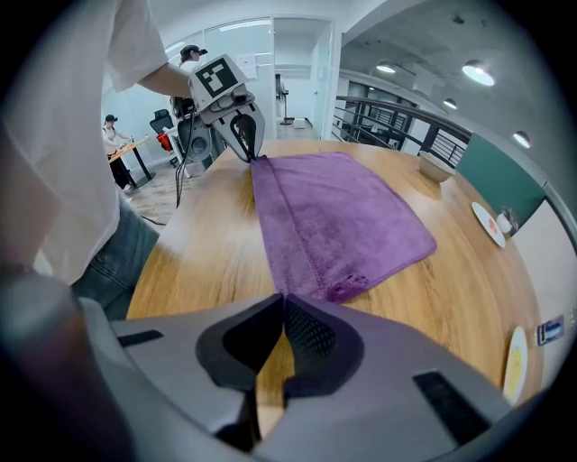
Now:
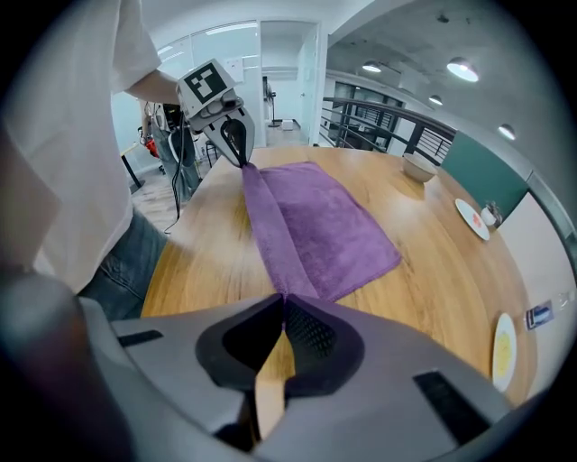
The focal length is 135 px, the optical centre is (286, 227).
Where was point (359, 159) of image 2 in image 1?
[373, 154]
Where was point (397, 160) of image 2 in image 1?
[412, 158]
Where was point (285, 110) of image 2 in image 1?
[297, 108]
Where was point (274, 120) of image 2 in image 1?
[286, 118]
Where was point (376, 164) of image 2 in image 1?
[391, 161]
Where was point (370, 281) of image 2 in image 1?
[385, 282]
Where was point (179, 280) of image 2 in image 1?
[174, 268]
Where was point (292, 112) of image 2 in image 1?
[304, 110]
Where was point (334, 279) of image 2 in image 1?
[347, 278]
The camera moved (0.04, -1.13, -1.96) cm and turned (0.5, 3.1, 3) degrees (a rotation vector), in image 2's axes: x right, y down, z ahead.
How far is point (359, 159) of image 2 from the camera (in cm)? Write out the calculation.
Match in image 1: (373, 154)
Lens distortion: too large to triangulate
Estimated depth ≈ 35.5 cm
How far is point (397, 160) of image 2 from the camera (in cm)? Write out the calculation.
Match in image 1: (412, 158)
Lens distortion: too large to triangulate
Estimated depth ≈ 38.5 cm
